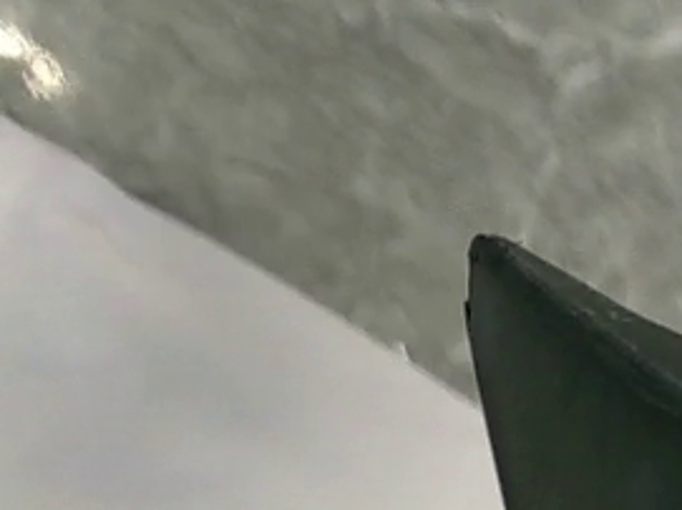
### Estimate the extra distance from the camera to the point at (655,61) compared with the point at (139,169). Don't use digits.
Six centimetres

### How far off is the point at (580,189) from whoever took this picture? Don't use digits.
Thirty-seven centimetres

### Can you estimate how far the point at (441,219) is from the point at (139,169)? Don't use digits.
Eleven centimetres

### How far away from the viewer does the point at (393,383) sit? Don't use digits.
Thirty-six centimetres

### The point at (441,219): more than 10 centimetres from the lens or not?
Yes

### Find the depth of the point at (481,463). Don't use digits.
Thirty-eight centimetres

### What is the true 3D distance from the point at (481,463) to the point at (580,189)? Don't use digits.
Eleven centimetres

